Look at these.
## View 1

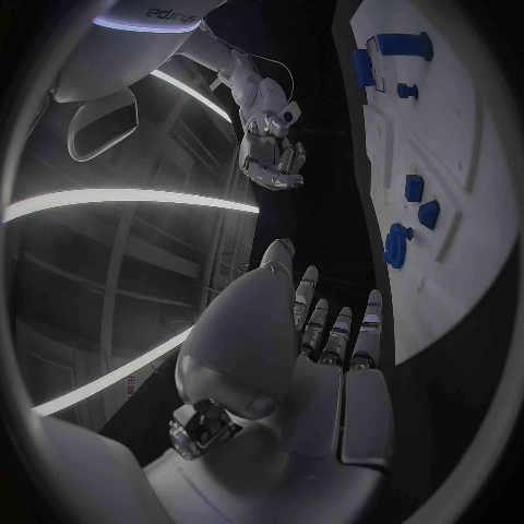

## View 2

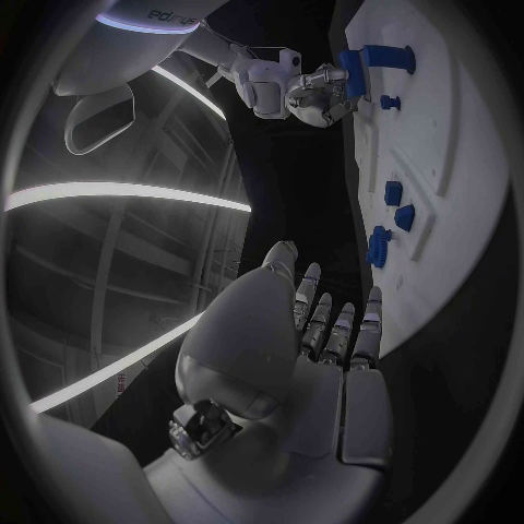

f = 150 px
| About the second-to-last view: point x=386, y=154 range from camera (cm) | 16.7 |
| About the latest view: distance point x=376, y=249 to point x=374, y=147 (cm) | 13.7 |
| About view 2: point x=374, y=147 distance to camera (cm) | 17.9 |
